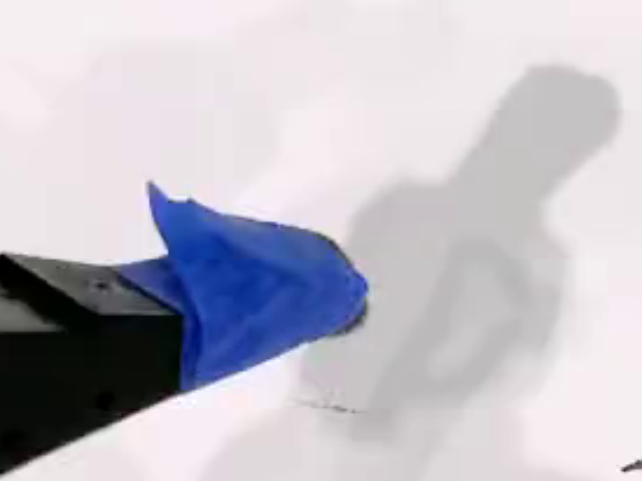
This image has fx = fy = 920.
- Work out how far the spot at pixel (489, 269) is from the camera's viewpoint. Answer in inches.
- 5.3 inches
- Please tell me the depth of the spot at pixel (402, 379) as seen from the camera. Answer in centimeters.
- 14.3 centimeters
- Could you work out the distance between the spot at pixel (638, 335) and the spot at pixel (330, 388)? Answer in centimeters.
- 5.2 centimeters
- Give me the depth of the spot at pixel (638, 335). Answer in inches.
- 4.8 inches
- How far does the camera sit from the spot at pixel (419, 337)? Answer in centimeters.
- 14.1 centimeters
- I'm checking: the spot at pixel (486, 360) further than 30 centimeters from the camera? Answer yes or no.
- no
